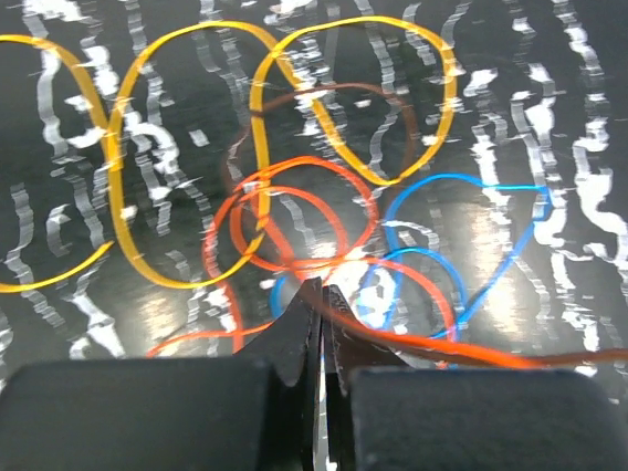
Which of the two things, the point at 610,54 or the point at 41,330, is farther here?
the point at 610,54

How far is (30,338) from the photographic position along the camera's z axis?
9.61 inches

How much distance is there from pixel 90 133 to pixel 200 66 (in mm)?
74

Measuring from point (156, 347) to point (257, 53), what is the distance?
18.4cm

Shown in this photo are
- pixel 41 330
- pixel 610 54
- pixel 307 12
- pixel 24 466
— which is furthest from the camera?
pixel 610 54

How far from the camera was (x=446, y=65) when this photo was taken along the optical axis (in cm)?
27.5

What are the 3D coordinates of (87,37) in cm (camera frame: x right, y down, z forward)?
(-13.0, -11.4, 25.2)

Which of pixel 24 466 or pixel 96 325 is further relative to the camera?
pixel 96 325

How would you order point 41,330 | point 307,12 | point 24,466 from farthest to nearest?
1. point 307,12
2. point 41,330
3. point 24,466

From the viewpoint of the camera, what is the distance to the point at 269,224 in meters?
0.260

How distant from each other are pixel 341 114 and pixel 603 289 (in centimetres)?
21.2

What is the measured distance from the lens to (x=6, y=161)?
0.245 metres

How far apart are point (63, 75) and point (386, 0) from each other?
0.199m

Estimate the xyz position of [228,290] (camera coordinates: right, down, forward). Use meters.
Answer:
(-0.050, 0.032, 0.256)

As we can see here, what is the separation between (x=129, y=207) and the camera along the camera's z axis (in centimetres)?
25.2

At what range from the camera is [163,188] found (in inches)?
10.00

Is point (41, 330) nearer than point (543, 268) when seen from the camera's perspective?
Yes

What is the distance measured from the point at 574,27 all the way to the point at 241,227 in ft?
0.858

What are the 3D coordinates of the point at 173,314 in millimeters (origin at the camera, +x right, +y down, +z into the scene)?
(-82, 46, 253)

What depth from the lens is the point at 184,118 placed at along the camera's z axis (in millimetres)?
256

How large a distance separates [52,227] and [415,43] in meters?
0.244

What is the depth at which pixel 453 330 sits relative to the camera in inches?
10.66

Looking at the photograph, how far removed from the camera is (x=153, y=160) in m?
0.254
